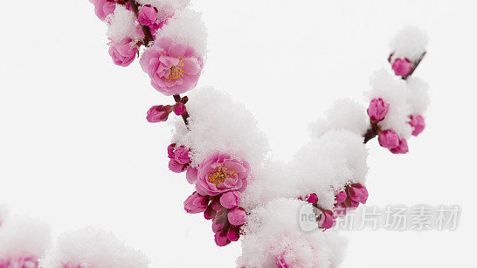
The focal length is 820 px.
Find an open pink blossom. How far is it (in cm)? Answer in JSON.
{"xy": [171, 66], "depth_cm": 31.9}
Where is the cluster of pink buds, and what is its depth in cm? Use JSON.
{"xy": [162, 49], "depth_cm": 32.1}
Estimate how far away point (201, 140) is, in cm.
33.4
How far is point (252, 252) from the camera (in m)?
0.325
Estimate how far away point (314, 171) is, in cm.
34.7
